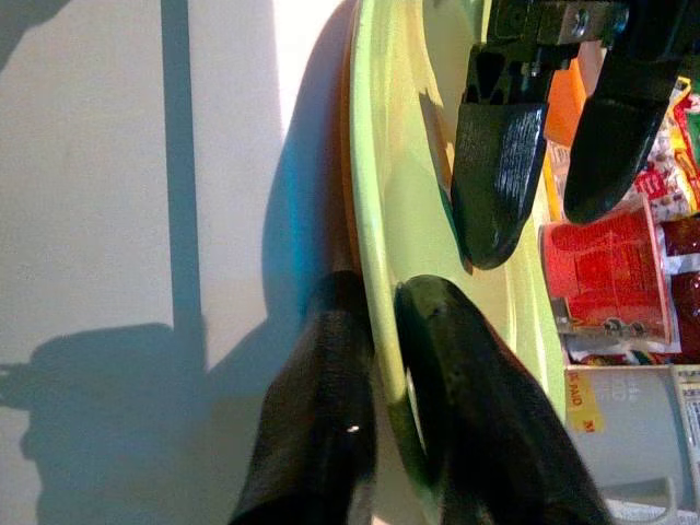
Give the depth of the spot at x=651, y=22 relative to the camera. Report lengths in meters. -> Looks like 0.118 m.
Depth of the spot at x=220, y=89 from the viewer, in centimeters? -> Approximately 10.8 cm.
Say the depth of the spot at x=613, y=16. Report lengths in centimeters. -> I'd estimate 11.6 cm.
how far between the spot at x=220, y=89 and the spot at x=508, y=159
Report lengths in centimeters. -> They're about 8.2 cm apart.
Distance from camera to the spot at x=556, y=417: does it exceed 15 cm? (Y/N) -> N
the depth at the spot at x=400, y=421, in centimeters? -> Roughly 7.4 cm from the viewpoint.
